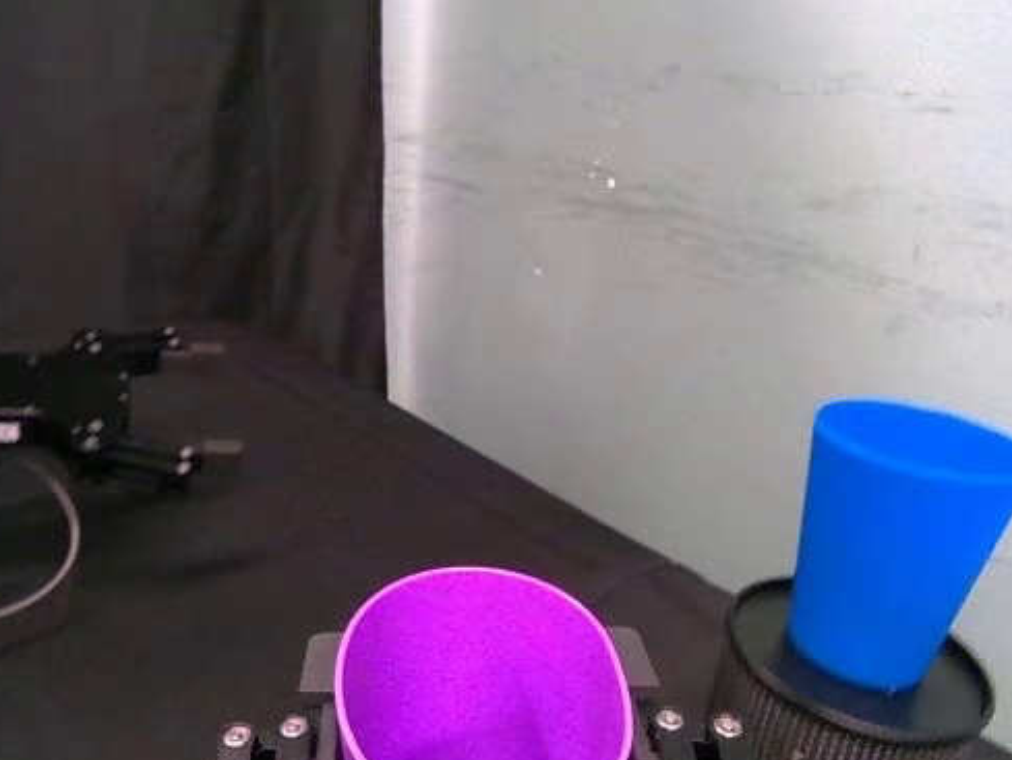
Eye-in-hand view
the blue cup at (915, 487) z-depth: 0.231 m.
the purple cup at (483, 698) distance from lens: 0.168 m.
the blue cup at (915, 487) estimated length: 0.097 m.
